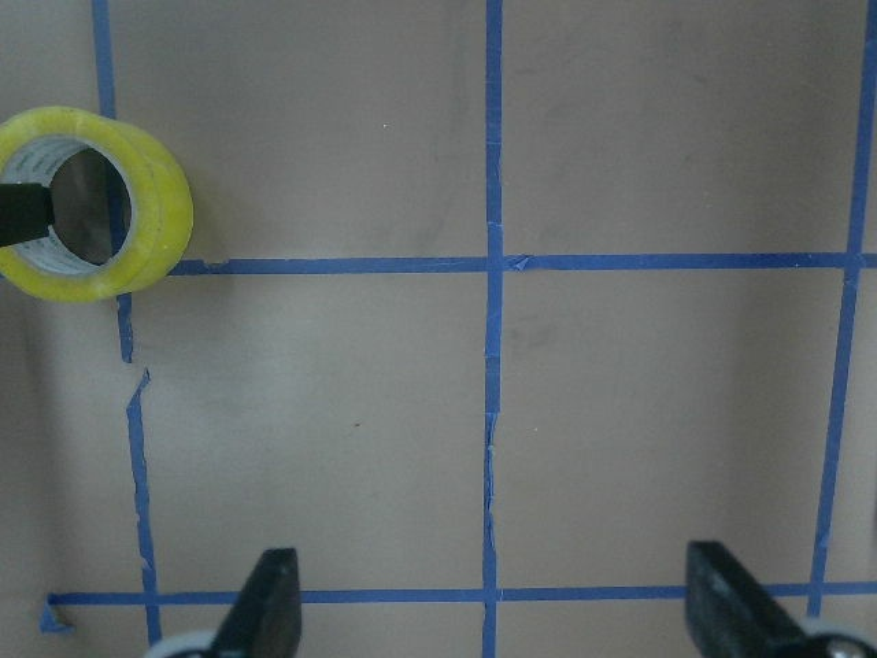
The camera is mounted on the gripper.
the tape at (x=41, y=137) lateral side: left
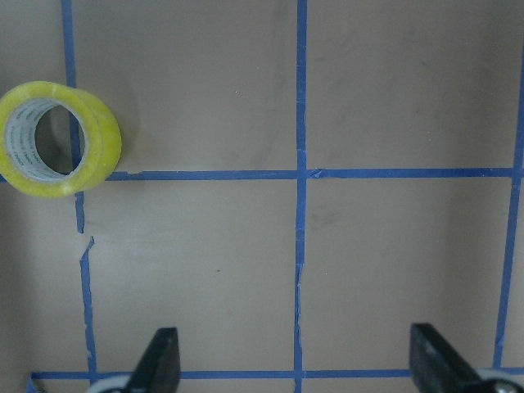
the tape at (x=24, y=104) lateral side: left
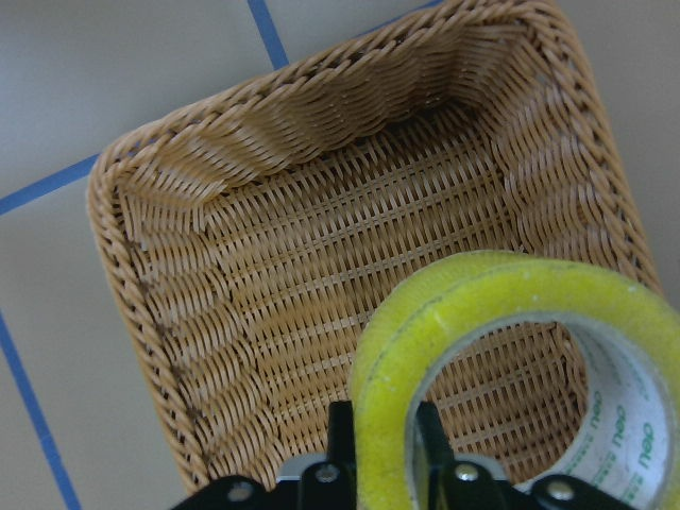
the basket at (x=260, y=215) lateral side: left
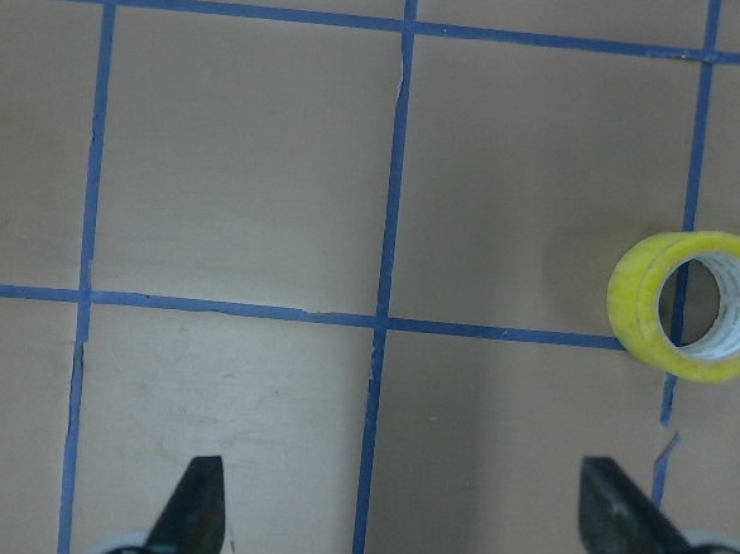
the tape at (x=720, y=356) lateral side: right
